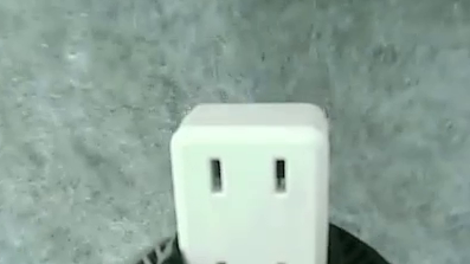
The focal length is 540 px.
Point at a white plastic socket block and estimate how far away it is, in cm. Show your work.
Location: (249, 162)
Edge pixels: (178, 231), (327, 228)
Apparent size = sqrt((327 - 178)^2 + (231 - 228)^2) = 149 px
Actual size: about 2.9 cm
Depth = focal length * actual size / apparent size = 540 * 2.9 / 149 = 10.5 cm
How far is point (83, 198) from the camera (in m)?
0.17
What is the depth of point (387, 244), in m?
0.17
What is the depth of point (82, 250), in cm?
18.0
